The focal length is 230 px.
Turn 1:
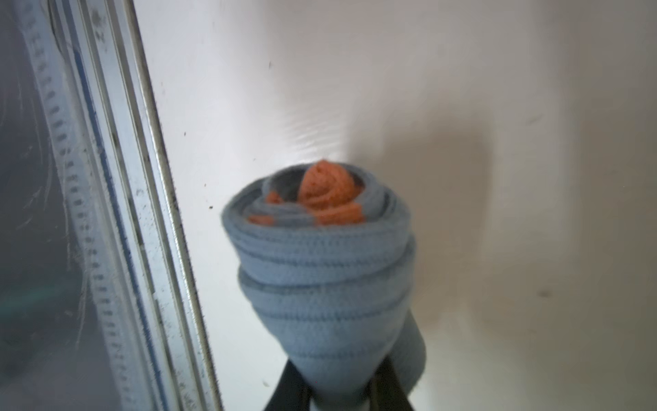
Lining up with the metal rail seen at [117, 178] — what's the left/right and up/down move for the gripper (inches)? Left by 7.0 inches; up by 0.7 inches.
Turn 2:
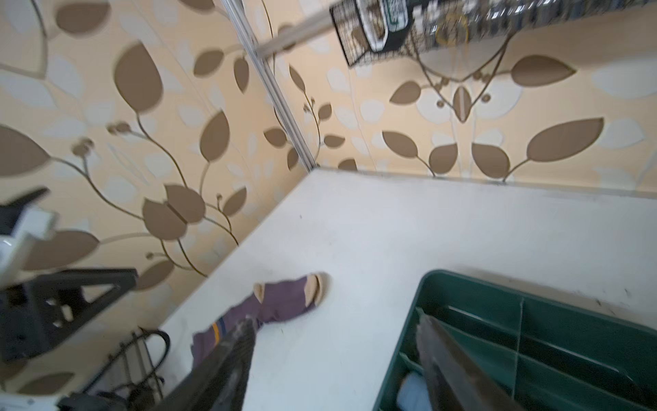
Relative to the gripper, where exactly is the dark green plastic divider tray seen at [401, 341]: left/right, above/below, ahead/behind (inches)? Right by 3.3 inches; down by 7.6 inches; forward by 4.8 inches.
